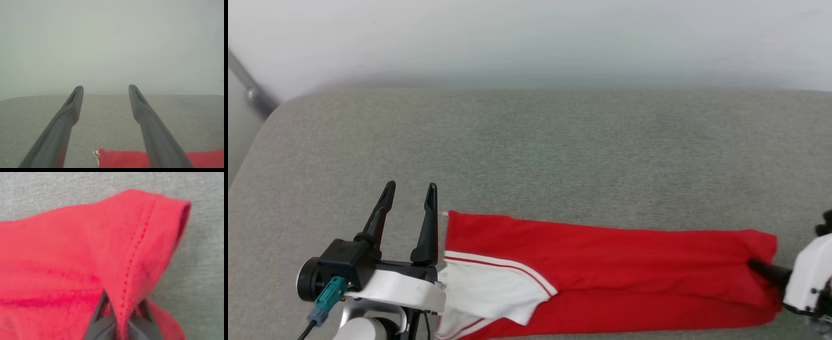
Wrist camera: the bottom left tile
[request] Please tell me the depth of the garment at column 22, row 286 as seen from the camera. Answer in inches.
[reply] about 7.2 inches
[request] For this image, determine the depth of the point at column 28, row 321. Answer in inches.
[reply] about 6.9 inches
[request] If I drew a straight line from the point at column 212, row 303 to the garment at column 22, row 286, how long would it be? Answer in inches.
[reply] about 5.8 inches
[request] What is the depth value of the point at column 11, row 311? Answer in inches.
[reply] about 7.2 inches
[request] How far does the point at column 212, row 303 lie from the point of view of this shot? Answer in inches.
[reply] about 5.1 inches
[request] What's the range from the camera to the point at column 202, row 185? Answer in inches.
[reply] about 5.5 inches
